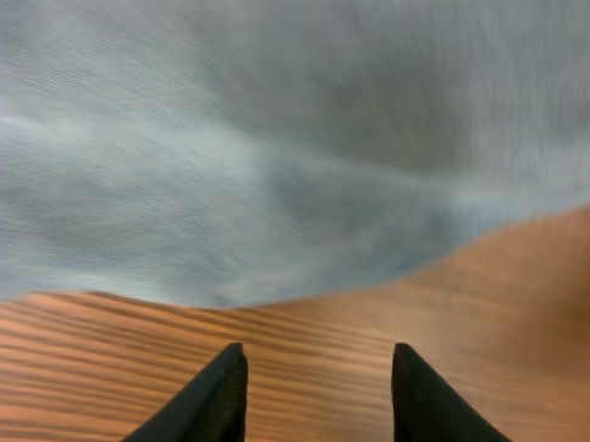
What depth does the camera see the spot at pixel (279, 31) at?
about 14.2cm
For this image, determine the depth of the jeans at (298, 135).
about 16.0cm
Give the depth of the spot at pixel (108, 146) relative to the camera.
about 14.7cm
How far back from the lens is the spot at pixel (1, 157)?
about 14.1cm
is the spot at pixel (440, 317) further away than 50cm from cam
no
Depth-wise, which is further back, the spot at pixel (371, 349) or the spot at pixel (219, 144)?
the spot at pixel (371, 349)
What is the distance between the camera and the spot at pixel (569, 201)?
about 20.7cm
